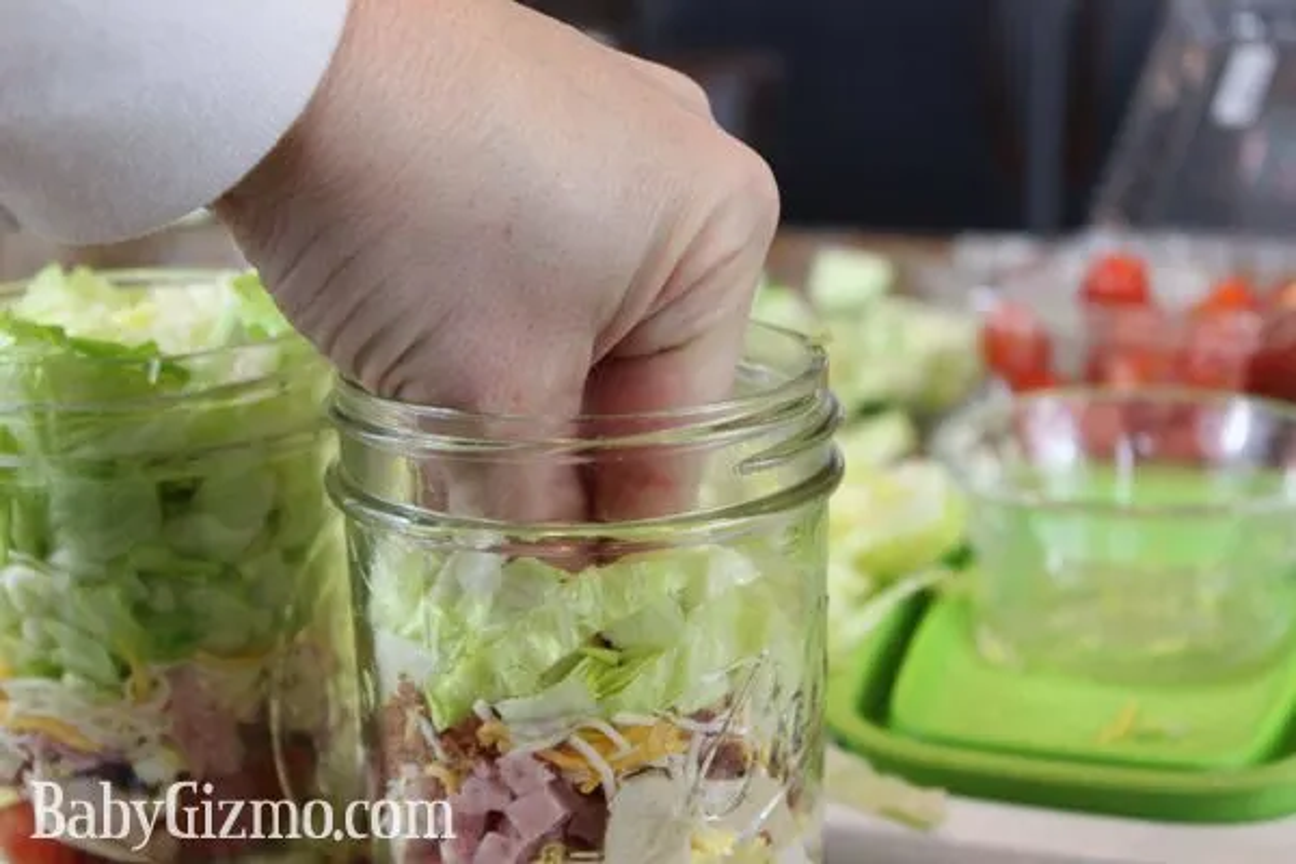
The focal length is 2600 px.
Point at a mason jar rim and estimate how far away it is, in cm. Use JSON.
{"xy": [713, 426], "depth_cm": 40.1}
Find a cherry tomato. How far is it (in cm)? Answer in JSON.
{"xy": [1016, 344], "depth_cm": 82.3}
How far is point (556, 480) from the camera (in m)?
0.40
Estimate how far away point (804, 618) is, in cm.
41.9
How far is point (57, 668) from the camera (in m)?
0.43
